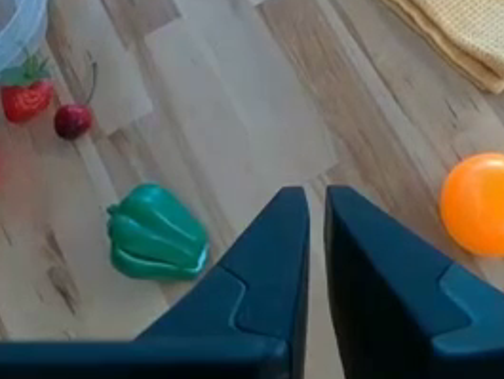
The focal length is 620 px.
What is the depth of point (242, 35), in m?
0.41
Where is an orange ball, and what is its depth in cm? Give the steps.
Position in the image: (493, 200)
Endpoints: (492, 151), (492, 256)
Size in pixels = 256 - 151 = 105 px
True size ≈ 5.7 cm
Depth = focal length × true size / size in pixels = 620 × 5.7 / 105 = 33.7 cm
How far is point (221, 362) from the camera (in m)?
0.04
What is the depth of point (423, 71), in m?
0.39
